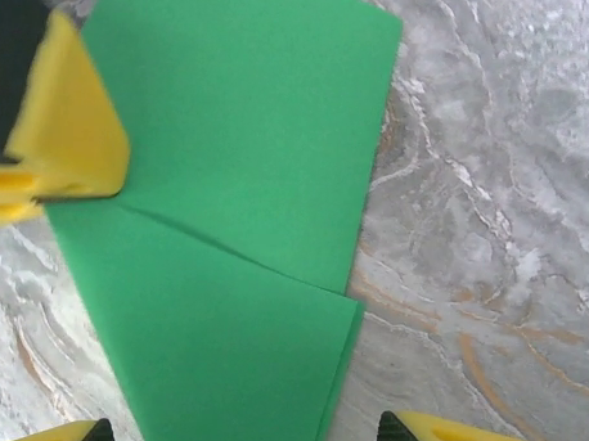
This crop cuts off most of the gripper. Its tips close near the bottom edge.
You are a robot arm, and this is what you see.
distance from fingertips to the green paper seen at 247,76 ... 4 in
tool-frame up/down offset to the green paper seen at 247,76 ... up: 2 in
